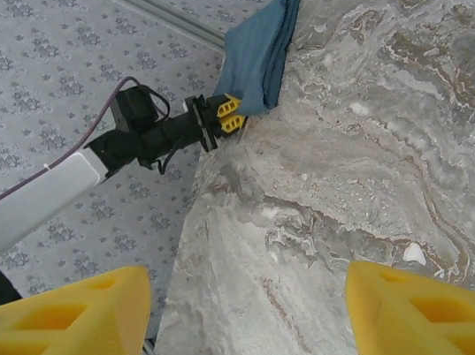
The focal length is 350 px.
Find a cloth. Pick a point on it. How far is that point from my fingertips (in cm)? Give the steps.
Where the fingertips would meet: at (247, 280), depth ≈ 9.3 cm
Cloth: at (256, 43), depth ≈ 61.5 cm
Ahead = object depth − fingertip depth = 61.5 − 9.3 = 52.2 cm
Right of the fingertips ≈ 2.3 cm
Down from the fingertips ≈ -22.4 cm
Distance = √(ahead² + right² + down²) = √(52.2² + 2.3² + (-22.4)²) = 56.8 cm
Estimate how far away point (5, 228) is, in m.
0.417
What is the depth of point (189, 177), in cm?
80.7
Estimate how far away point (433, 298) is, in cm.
7.1
